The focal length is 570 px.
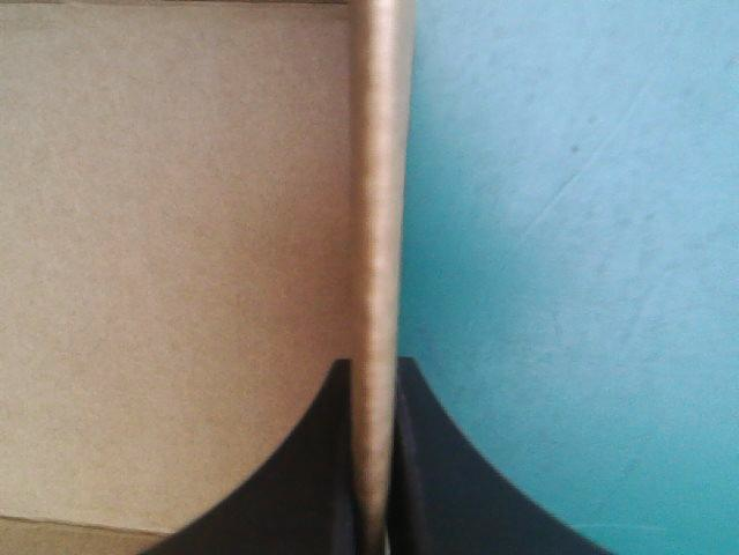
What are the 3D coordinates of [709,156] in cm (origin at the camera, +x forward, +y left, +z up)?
(17.0, -10.1, 2.8)

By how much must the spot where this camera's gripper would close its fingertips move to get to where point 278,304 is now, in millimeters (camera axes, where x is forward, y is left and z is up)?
(60, 30, 15)

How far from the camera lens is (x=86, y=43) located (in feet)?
0.551

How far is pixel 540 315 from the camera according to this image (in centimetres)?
18.5

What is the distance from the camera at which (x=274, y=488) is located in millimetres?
73

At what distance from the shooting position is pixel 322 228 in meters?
0.175

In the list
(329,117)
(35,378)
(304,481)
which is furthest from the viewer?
(35,378)

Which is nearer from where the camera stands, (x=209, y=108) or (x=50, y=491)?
(x=209, y=108)

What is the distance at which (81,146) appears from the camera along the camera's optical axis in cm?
17.6

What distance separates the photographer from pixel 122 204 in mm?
179

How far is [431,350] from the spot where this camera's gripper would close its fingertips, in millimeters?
71

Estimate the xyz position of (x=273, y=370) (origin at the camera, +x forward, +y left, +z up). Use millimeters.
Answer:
(189, 31, -40)

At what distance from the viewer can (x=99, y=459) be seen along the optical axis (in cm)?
20.5

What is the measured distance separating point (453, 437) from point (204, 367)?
12.4 cm

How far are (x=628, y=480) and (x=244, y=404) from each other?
5.18 inches

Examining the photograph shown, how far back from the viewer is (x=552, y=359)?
187 millimetres

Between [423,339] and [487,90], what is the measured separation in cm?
8.2

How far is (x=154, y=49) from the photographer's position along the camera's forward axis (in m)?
0.166

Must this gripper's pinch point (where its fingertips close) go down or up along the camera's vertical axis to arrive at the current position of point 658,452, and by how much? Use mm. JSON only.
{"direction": "down", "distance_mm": 35}

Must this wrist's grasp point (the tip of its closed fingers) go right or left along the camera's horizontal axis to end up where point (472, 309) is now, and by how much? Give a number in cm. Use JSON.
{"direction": "right", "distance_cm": 3.3}

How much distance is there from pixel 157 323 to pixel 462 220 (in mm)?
105

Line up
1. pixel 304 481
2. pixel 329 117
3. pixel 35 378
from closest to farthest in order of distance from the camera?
pixel 304 481, pixel 329 117, pixel 35 378

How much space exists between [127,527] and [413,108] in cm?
18.1

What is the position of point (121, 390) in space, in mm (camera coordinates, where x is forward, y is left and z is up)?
(197, 84, -48)

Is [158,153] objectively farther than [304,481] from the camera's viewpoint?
Yes

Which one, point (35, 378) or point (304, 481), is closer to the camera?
point (304, 481)
